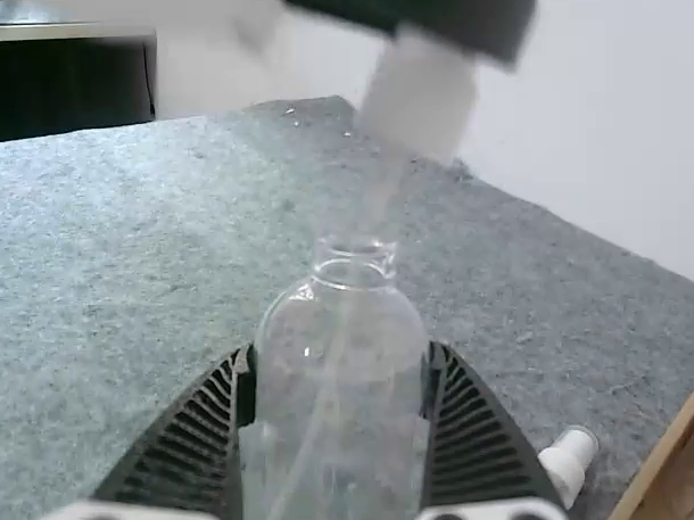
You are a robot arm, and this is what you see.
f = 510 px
Please give distance of the surface at column 154, row 391 from the surface at column 571, row 248. (in cm)

31.9

What's the depth to the surface at column 571, row 248, in cm?

40.4

Give me the depth of the surface at column 364, row 498. (in cm)

12.3

Which object, the surface at column 154, row 391 or the surface at column 74, row 142, has more distance to the camera?

surface at column 74, row 142

More than 50 cm between the camera and the surface at column 35, row 489? Reply YES or NO.

NO

What depth would a depth sensor at the camera report for the surface at column 2, row 280, in cm?

31.6

how far away is the surface at column 646, row 288 from the camera in this shot
(in cm)

37.1

